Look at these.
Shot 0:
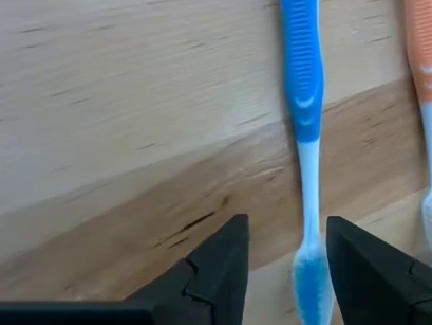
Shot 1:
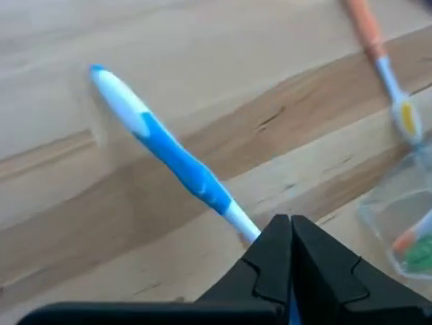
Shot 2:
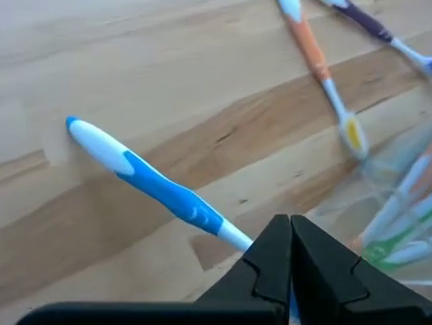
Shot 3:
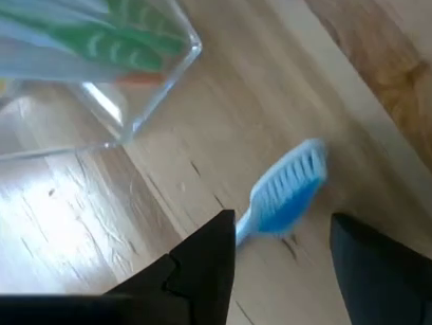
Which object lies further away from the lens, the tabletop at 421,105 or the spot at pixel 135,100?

The spot at pixel 135,100

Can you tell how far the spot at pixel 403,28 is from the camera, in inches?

3.4in

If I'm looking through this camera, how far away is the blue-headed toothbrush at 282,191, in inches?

4.0in

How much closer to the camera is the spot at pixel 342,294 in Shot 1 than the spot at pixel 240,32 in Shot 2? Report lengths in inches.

7.7in

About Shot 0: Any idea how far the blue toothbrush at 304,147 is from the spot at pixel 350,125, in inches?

0.8in

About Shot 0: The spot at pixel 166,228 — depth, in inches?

4.0in

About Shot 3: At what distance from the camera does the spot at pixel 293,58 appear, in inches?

4.0in

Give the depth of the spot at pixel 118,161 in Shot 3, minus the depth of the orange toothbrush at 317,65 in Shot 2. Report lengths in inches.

-4.6in

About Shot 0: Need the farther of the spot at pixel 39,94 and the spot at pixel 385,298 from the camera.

The spot at pixel 39,94

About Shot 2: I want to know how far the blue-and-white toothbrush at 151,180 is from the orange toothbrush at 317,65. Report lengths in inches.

6.4in

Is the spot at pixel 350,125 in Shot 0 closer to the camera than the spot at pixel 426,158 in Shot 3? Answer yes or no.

No

